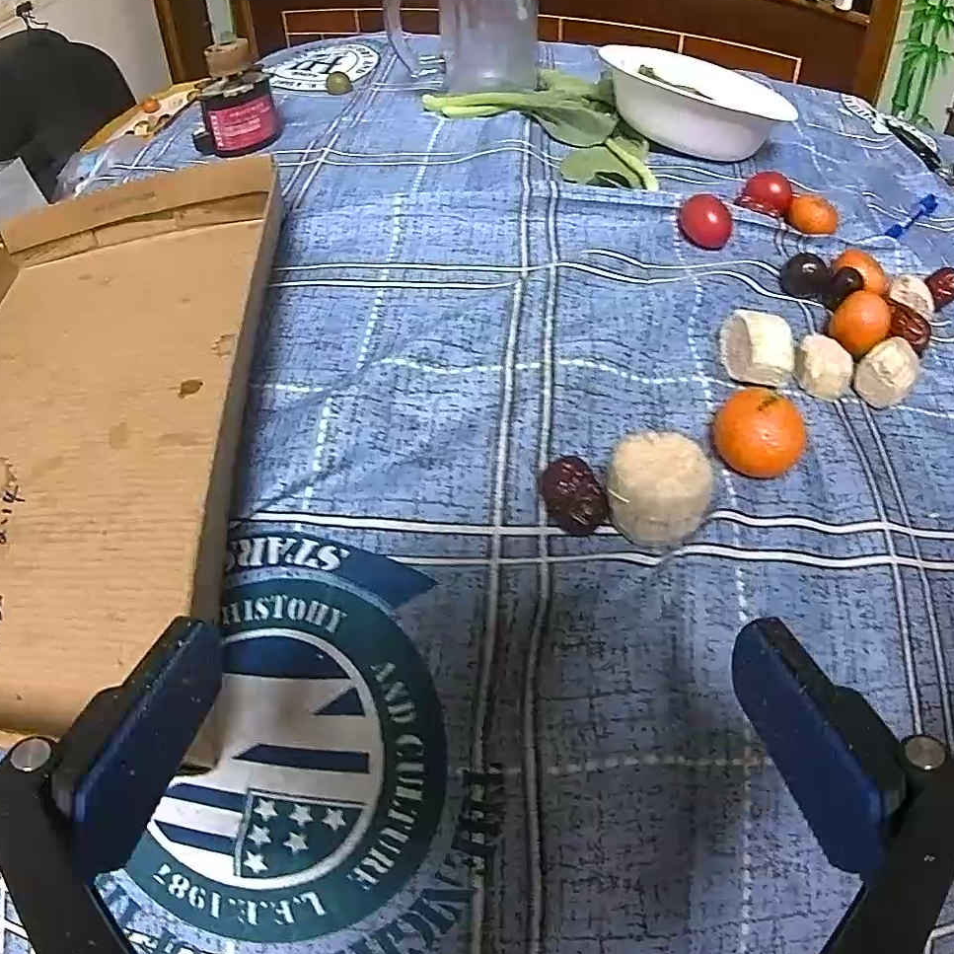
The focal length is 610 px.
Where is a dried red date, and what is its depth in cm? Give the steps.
Pixel: (574, 493)
Edge pixels: (557, 458), (589, 534)
Apparent size = √((589 − 557)² + (534 − 458)²) = 82 px
True size ≈ 2.8 cm
Depth = focal length × true size / apparent size = 610 × 2.8 / 82 = 20.8 cm
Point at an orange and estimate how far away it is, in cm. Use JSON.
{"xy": [760, 432], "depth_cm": 19.9}
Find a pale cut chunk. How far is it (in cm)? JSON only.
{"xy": [658, 486], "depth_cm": 17.9}
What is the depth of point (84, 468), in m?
0.211
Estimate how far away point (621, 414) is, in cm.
23.3
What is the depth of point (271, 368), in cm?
25.2
